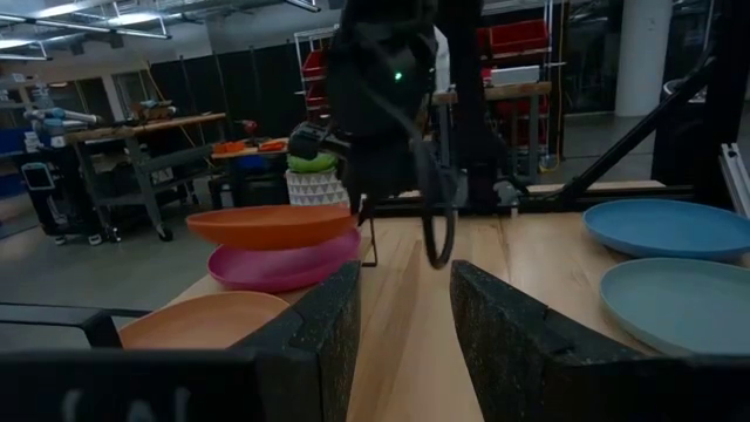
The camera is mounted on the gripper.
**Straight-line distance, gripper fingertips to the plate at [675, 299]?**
about 437mm

